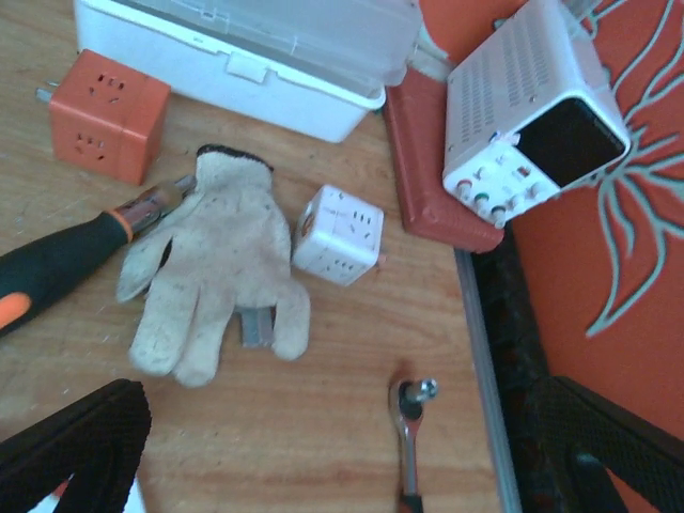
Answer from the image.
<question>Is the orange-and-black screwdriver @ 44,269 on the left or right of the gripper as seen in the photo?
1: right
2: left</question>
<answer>2</answer>
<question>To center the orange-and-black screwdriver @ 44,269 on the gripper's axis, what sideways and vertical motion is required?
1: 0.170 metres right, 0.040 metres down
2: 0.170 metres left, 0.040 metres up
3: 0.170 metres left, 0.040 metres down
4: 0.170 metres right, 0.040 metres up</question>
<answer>3</answer>
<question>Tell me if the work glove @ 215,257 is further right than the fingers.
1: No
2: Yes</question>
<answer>1</answer>
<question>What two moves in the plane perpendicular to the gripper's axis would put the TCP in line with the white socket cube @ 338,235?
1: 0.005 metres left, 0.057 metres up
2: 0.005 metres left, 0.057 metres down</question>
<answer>2</answer>
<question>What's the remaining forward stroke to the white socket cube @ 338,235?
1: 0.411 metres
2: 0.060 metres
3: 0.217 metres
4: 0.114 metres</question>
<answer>3</answer>
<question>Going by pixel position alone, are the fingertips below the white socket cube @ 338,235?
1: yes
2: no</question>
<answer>1</answer>
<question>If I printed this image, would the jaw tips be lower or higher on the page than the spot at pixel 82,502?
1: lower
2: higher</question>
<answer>2</answer>
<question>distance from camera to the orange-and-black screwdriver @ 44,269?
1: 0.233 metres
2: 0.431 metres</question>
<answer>1</answer>
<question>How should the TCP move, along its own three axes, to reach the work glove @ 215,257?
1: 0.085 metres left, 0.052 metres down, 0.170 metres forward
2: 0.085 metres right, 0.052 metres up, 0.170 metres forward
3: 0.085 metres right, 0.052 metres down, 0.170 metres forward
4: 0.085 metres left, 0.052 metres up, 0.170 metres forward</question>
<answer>1</answer>
